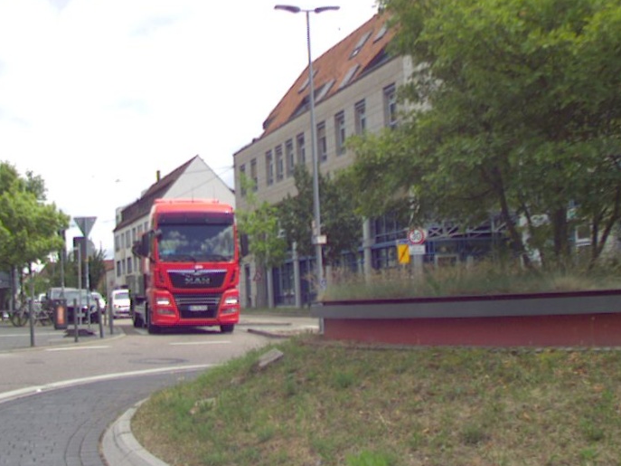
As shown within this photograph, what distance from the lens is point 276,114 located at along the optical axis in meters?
63.5

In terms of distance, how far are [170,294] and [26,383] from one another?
1199 cm

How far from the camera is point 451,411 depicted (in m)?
6.06

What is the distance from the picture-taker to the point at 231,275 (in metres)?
25.2

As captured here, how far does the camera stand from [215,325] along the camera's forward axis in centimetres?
2503

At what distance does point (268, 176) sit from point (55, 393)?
47.0 metres

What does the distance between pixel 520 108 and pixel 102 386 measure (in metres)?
6.81

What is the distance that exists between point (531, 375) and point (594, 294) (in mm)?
917

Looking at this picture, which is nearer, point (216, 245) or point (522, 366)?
point (522, 366)

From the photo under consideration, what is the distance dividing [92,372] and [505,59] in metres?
9.41

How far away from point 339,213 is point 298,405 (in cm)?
3218

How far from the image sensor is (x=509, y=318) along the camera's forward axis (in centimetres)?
733

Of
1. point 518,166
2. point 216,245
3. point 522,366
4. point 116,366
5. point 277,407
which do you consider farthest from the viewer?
point 216,245

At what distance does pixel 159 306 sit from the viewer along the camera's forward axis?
2456 cm

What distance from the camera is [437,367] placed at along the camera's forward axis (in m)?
6.87

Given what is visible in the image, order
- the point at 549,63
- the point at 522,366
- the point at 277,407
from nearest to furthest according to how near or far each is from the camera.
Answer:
1. the point at 522,366
2. the point at 277,407
3. the point at 549,63

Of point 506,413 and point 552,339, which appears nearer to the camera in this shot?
point 506,413

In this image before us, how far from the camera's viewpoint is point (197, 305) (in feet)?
80.9

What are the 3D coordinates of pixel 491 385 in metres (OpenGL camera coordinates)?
(1.21, -1.01, -6.35)

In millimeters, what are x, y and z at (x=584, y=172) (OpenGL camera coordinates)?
(2010, 427, -7151)

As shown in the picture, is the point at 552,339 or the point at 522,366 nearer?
the point at 522,366

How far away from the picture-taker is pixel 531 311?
714 centimetres

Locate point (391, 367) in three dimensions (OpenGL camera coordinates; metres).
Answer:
(0.62, -1.03, -7.21)
